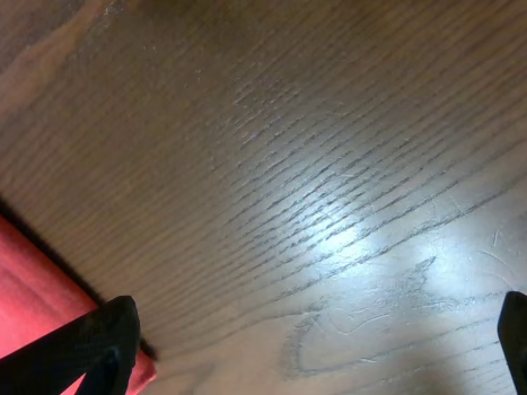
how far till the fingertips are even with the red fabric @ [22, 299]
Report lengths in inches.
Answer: Around 3.9 in.
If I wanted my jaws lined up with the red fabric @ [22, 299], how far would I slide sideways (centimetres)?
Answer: 17.8 cm to the left.
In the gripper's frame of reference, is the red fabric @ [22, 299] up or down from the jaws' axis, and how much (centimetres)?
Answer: 8.0 cm down.
